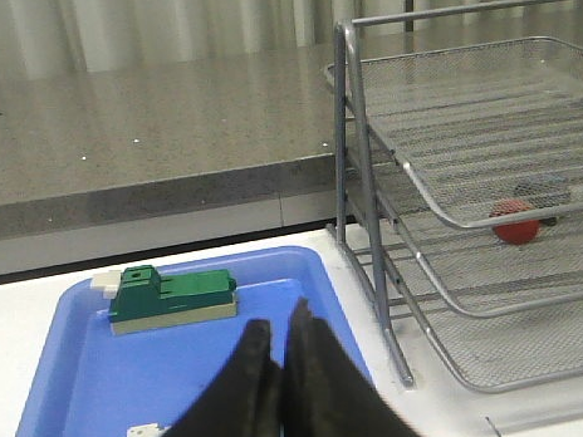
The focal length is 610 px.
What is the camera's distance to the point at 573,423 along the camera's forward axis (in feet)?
1.455

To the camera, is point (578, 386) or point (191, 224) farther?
point (191, 224)

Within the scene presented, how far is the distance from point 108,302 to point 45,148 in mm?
308

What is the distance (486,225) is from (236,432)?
35.3cm

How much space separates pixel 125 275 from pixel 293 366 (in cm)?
50.7

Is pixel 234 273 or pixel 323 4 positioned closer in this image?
pixel 234 273

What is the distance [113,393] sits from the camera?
51.5cm

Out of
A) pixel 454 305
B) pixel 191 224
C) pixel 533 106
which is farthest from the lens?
pixel 191 224

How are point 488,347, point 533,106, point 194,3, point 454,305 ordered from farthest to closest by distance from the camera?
point 194,3 > point 533,106 > point 488,347 > point 454,305

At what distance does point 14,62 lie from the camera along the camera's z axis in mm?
1210

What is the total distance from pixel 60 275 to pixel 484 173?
0.482m

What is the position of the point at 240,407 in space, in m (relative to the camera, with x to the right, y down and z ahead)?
(-0.007, 0.026, 0.086)

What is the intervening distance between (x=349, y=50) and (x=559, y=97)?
9.68 inches

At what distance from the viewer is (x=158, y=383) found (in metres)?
0.519

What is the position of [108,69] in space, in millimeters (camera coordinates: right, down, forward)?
(-366, -298, 1240)

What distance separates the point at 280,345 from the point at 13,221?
34.0cm

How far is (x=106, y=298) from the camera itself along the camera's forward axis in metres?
0.571

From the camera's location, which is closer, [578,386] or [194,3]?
[578,386]

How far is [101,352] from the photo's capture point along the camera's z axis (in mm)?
567

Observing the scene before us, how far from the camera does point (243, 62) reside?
120.8 cm

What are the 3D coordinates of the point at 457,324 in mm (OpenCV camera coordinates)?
(149, 95, 552)

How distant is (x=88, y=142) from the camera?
0.832 meters

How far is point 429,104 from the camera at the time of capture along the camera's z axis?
2.086 feet
